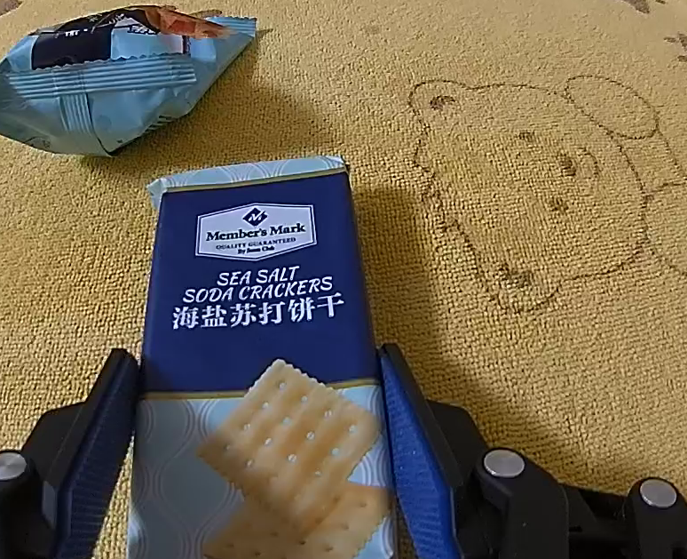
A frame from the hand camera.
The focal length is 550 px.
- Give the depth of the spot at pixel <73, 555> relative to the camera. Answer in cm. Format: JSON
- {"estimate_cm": 6.7}
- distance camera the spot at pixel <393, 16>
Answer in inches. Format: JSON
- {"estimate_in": 8.8}
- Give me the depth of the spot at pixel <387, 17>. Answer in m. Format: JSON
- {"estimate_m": 0.222}
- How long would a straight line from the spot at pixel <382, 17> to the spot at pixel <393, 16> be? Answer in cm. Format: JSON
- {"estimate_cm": 0.5}
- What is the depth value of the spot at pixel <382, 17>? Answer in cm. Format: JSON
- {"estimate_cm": 22.3}
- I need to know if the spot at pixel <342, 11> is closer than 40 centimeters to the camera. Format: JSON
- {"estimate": true}
